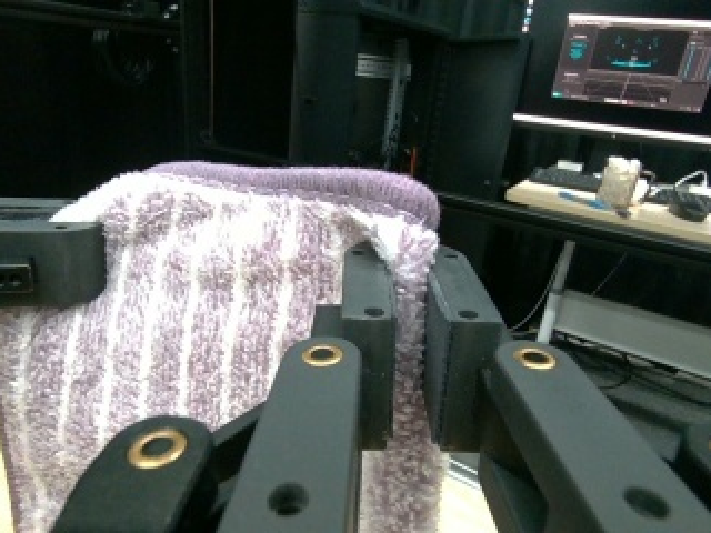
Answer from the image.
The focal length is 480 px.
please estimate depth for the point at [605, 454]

About 5.1 centimeters.

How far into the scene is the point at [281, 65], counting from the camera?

About 130.1 centimeters.

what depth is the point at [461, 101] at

About 163.7 centimeters.

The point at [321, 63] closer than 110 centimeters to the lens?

No.

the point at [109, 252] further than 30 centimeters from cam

No.

